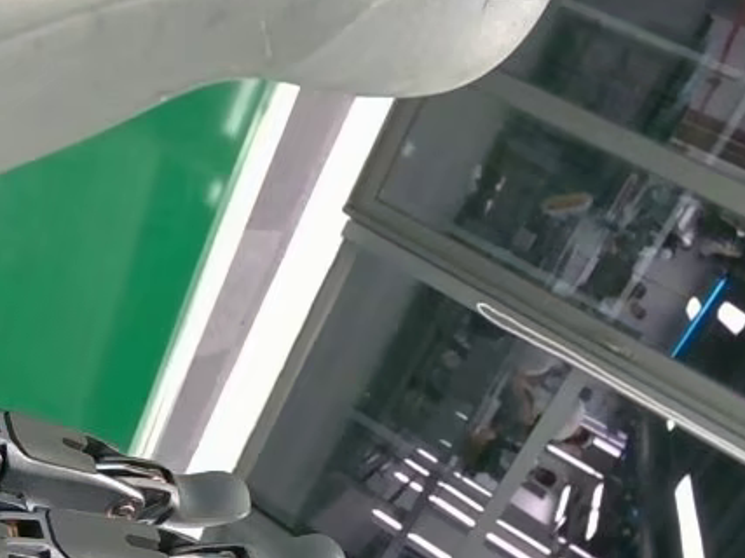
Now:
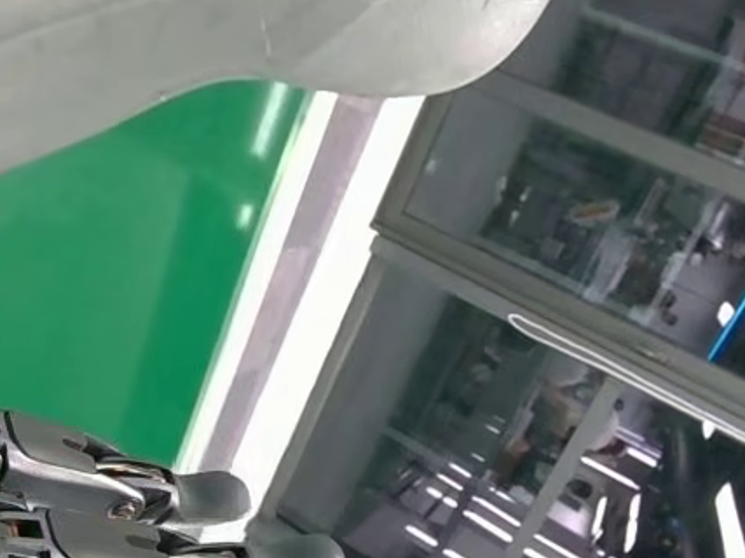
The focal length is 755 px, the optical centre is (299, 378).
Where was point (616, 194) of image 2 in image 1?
[590, 187]
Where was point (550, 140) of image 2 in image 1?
[528, 130]
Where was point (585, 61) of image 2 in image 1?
[564, 53]
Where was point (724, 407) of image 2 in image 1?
[685, 403]
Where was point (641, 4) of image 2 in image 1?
out of view
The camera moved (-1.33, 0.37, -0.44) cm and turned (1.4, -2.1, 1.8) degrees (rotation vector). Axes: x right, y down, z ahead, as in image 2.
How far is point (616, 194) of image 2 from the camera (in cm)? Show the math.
In image 1: (590, 187)
Lens distortion: small
Corrected for the turn = (590, 187) rotated by (-1.4, 2.1, -1.8) degrees = (614, 194)
Shift in x = 614 - 616 = -2 px, too small to triangulate
Estimated depth ≈ 250.7 cm
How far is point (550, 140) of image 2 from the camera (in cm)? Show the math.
In image 1: (528, 130)
Lens distortion: small
Corrected for the turn = (528, 130) rotated by (-1.4, 2.1, -1.8) degrees = (549, 140)
Shift in x = 549 - 550 = -1 px, too small to triangulate
Estimated depth ≈ 255.8 cm
